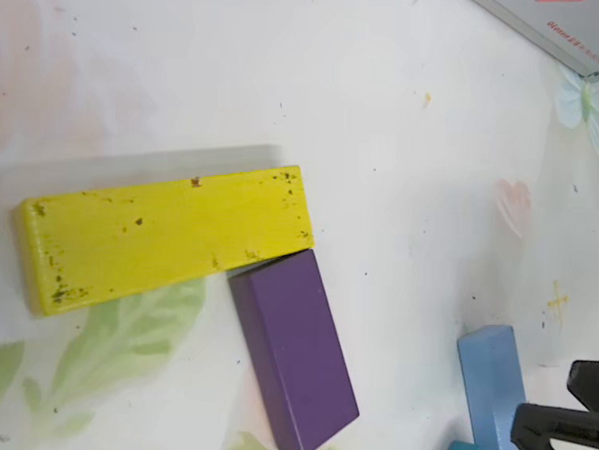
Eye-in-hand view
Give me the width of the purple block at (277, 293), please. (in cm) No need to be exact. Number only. 3
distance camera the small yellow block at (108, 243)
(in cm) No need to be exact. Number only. 15
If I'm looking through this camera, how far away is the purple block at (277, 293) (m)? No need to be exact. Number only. 0.18
